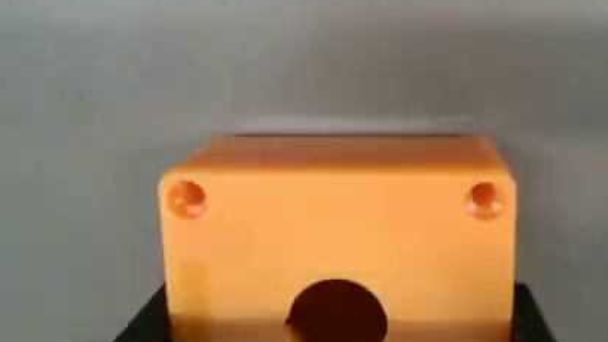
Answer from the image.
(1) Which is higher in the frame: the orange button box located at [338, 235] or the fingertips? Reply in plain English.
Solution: The orange button box located at [338, 235] is higher in the frame.
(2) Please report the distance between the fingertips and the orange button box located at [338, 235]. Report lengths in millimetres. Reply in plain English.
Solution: Straight-line range from the fingertips to the orange button box located at [338, 235]: 42 mm.
